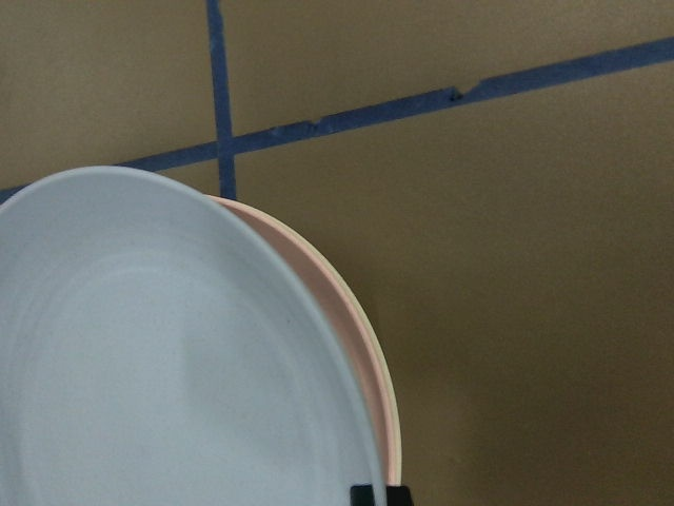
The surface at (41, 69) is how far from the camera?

about 32.7 centimeters

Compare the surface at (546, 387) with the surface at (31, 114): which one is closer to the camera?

the surface at (546, 387)

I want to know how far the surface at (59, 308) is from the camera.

about 20.4 centimeters

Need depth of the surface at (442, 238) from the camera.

about 22.8 centimeters

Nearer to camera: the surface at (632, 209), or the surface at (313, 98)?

the surface at (632, 209)

